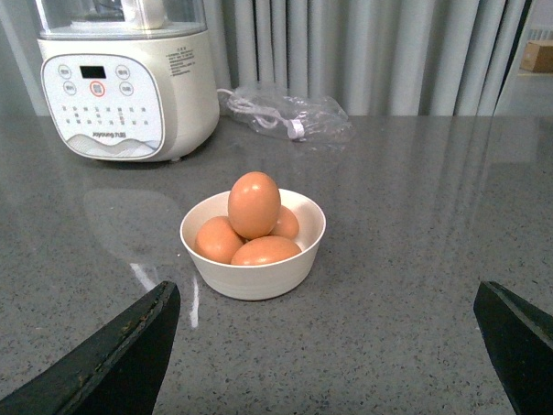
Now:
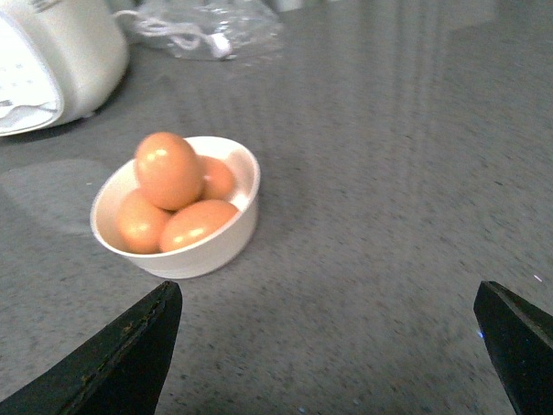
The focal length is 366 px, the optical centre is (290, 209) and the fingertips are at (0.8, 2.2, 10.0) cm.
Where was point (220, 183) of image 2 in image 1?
[287, 228]
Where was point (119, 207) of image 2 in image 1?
[204, 223]
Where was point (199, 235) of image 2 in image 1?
[264, 261]
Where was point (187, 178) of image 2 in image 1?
[268, 214]
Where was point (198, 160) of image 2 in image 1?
[279, 202]
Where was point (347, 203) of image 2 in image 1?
[393, 270]
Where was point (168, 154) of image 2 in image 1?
[260, 190]
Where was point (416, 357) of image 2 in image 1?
[447, 410]
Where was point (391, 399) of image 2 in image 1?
out of view
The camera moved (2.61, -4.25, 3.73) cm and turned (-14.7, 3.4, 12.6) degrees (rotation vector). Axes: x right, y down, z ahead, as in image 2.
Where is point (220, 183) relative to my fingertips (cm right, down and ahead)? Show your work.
Match in image 1: (287, 228)
Lens distortion: small
Without the rotation = (287, 228) rotated by (14.7, -3.4, -12.6) degrees = (259, 136)
Parallax in y = 136 - 183 = -47 px
Pixels from centre = 136 - 209 = -73 px
Depth = (focal length · move down - pixels from centre · move ahead) / parallax = (366 · (-4.25) - (-73) · 3.73) / (-47) = (-1555.5 - (-272.29)) / (-47) = -1283.21 / (-47) = 27.3 cm
Right of the camera = (x - centre x) · depth / focal length = (220 - 290) · 27.3 / 366 = -5.2 cm
Down from the camera = (y - centre y) · depth / focal length = (183 - 209) · 27.3 / 366 = -1.9 cm
Offset = (right, down, depth) - fingertips = (-5.2, -1.9, 27.3) - (0.8, 2.2, 10.0) = (-6.0, -4.1, 17.3) cm
Between the fingers? no
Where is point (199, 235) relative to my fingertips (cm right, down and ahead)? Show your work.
Match in image 1: (264, 261)
Lens distortion: small
Without the rotation = (264, 261) rotated by (14.7, -3.4, -12.6) degrees = (244, 174)
Parallax in y = 174 - 235 = -61 px
Pixels from centre = 174 - 209 = -35 px
Depth = (focal length · move down - pixels from centre · move ahead) / parallax = (366 · (-4.25) - (-35) · 3.73) / (-61) = (-1555.5 - (-130.55)) / (-61) = -1424.95 / (-61) = 23.4 cm
Right of the camera = (x - centre x) · depth / focal length = (199 - 290) · 23.4 / 366 = -5.8 cm
Down from the camera = (y - centre y) · depth / focal length = (235 - 209) · 23.4 / 366 = 1.7 cm
Offset = (right, down, depth) - fingertips = (-5.8, 1.7, 23.4) - (0.8, 2.2, 10.0) = (-6.6, -0.5, 13.4) cm
Between the fingers? no
